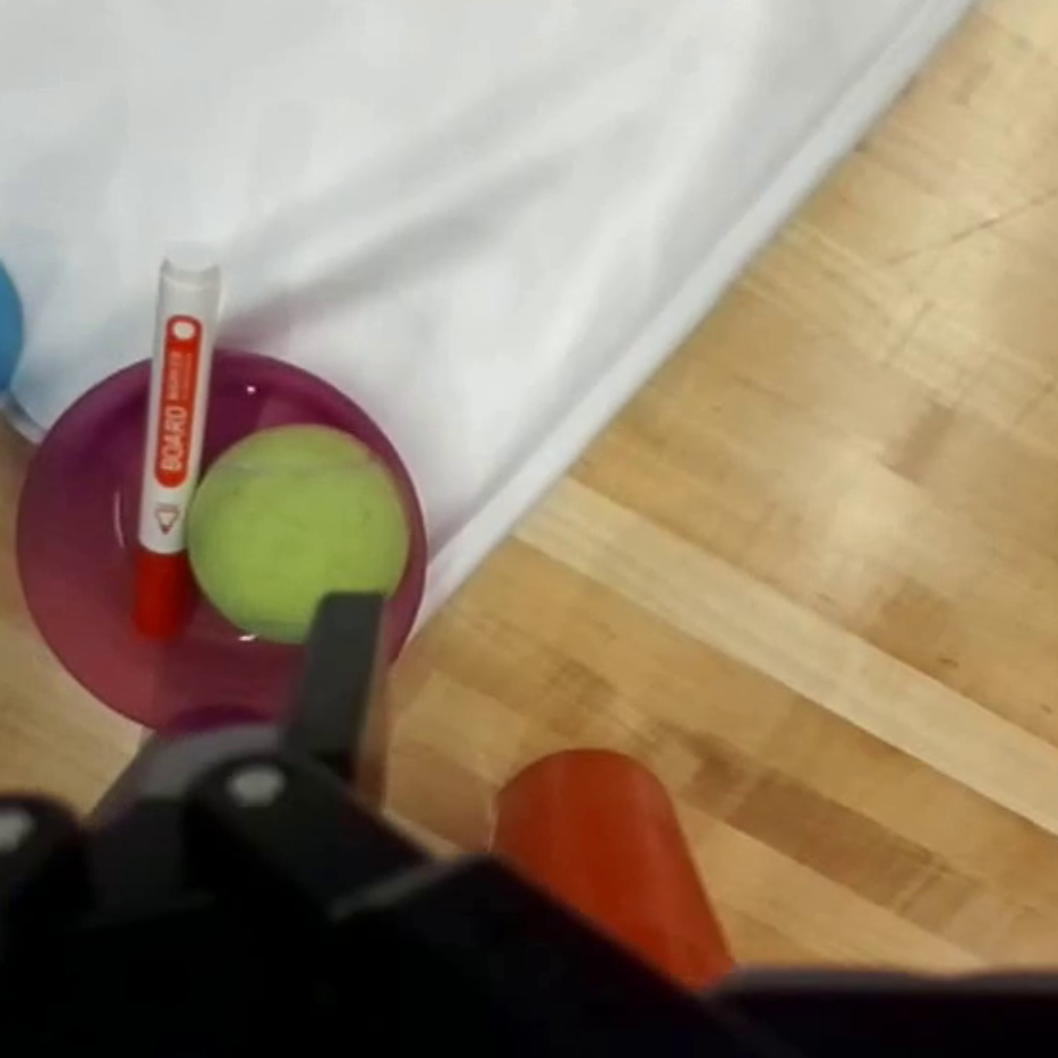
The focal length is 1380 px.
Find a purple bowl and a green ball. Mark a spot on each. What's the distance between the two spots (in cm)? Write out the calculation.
Purple bowl: at (76, 590), depth ~ 41.5 cm
Green ball: at (297, 522), depth ~ 37.7 cm
Offset across the image ~ 7.5 cm
Depth offset = 41.5 - 37.7 = 3.8 cm
Distance = sqrt(offset across the image**2 + depth offset**2) = sqrt(7.5**2 + 3.8**2) = 8.4 cm
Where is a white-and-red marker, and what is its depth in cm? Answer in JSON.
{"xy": [176, 412], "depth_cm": 37.8}
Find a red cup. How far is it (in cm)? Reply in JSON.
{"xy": [611, 862], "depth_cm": 39.1}
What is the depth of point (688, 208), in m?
0.425
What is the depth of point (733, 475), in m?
0.445
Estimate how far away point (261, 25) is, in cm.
41.1
